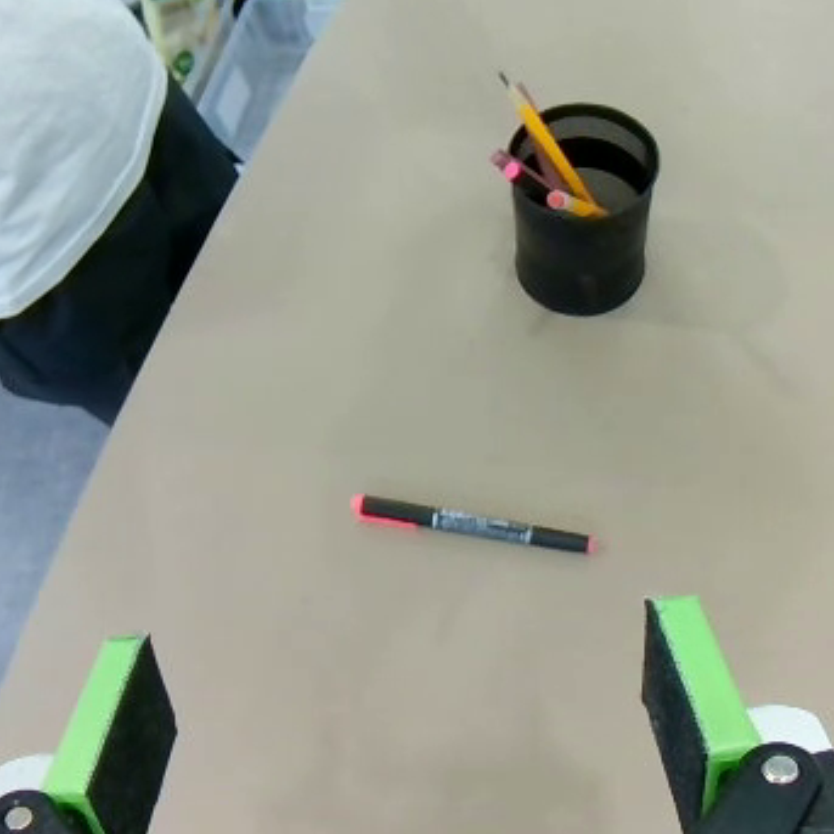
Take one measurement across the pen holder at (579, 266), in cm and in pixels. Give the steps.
Real size: about 12.4 cm
Edge pixels: (568, 312), (595, 104)
Size in pixels = sqrt((595 - 568)^2 + (312 - 104)^2) = 210 px
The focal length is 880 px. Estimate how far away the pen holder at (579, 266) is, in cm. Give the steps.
Distance = focal length * real size / size in pixels = 880 * 12.4 / 210 = 52.0 cm
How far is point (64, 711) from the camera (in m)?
0.474
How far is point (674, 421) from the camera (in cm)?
49.2
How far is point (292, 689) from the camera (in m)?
0.461
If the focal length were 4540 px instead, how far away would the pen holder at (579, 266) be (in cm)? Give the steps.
Distance = focal length * real size / size in pixels = 4540 * 12.4 / 210 = 268.1 cm
